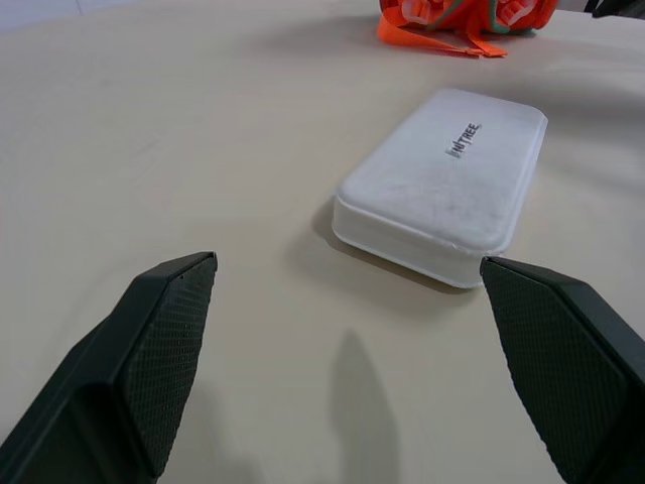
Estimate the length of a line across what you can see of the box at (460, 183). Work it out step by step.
Actual size ≈ 7.6 cm
Edge pixels: (376, 149), (521, 208)
Size in the image = √((521 − 376)² + (208 − 149)²) = 157 px
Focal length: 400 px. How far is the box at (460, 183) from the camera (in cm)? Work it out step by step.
Distance from the camera = focal length × actual size ÷ size in the image = 400 × 7.6 ÷ 157 = 19.4 cm
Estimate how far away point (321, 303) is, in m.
0.17
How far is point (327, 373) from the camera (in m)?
0.14
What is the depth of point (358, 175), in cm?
19.1
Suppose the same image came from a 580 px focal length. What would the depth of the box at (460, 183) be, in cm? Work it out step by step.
Distance from the camera = focal length × actual size ÷ size in the image = 580 × 7.6 ÷ 157 = 28.1 cm
